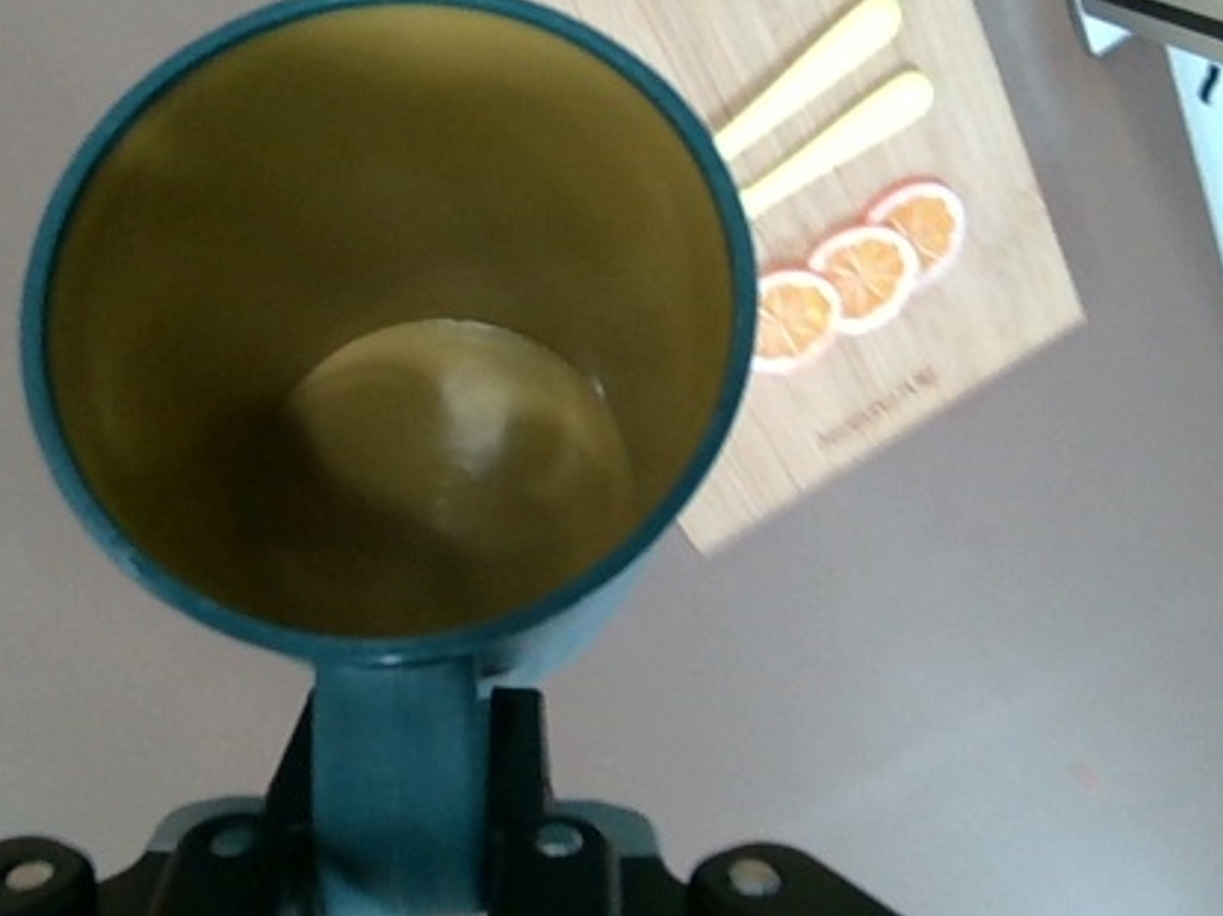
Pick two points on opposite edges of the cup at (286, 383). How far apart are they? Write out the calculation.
True span ≈ 7.6 cm
Edge pixels: (33, 253), (634, 563)
Span in pixels = √((634 − 33)² + (563 − 253)²) = 676 px
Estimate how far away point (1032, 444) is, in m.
0.662
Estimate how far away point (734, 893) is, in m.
0.108
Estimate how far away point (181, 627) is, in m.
0.598
